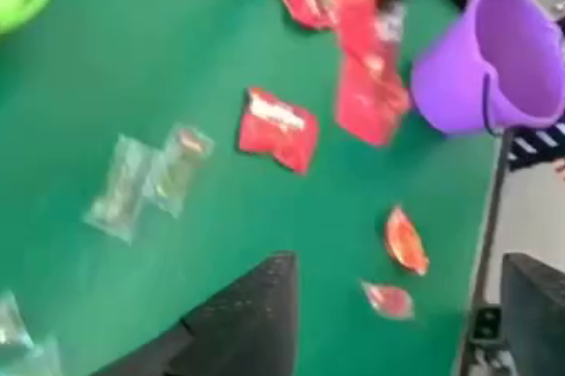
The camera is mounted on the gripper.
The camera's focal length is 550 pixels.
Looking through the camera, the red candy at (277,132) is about 53.0 cm away.
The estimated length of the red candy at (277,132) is 7.9 cm.
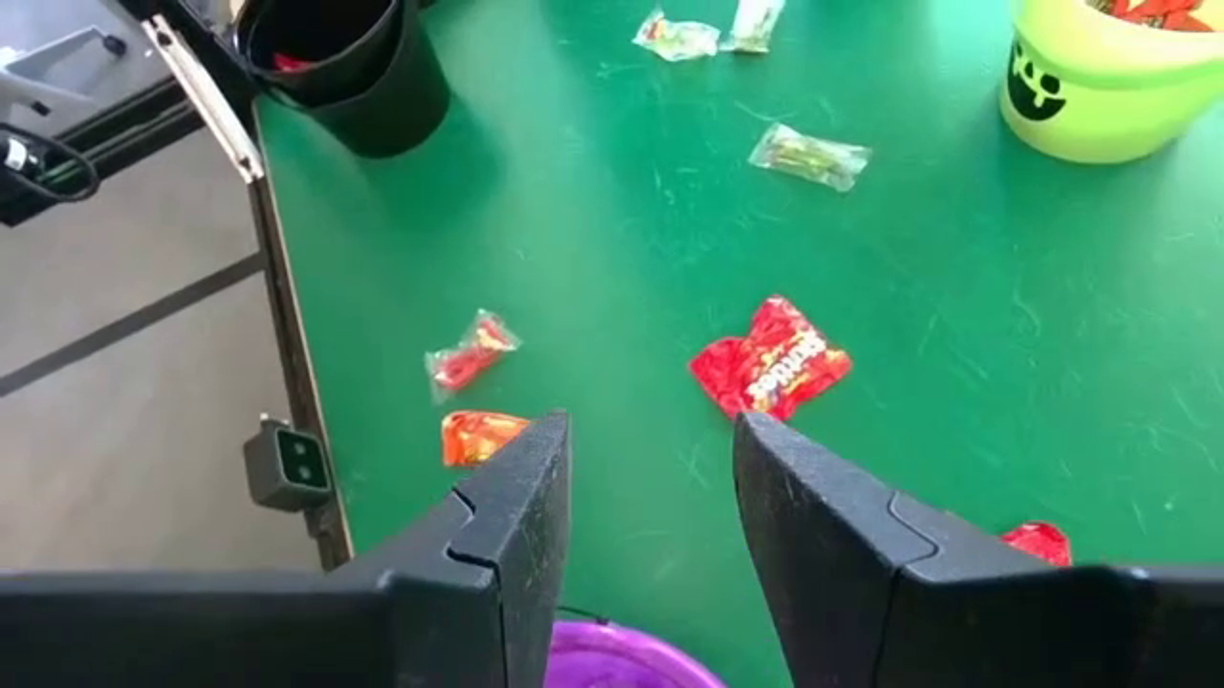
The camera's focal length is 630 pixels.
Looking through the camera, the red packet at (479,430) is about 41.2 cm away.
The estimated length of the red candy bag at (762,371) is 7.8 cm.
